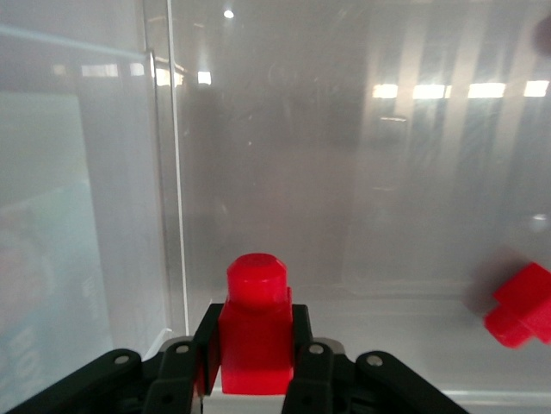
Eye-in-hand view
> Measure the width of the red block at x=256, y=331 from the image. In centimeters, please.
3.0 centimeters wide.
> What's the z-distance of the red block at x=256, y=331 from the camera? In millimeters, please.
Its depth is about 137 millimeters.
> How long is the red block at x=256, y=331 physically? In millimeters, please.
Looks like 59 millimeters.
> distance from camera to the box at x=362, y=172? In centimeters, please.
Close to 21.8 centimeters.
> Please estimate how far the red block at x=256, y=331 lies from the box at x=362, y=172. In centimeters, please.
Roughly 12.7 centimeters.
